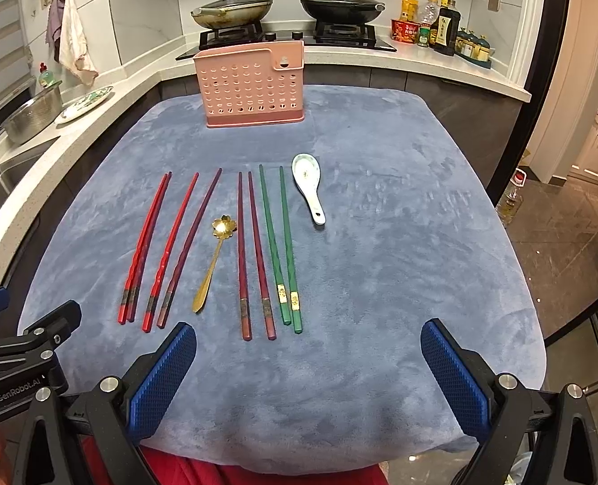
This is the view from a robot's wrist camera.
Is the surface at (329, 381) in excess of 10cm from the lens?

Yep.

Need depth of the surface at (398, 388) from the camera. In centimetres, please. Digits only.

19.8

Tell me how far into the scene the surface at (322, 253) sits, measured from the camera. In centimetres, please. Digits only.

28.9

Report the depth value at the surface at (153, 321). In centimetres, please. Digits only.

24.6

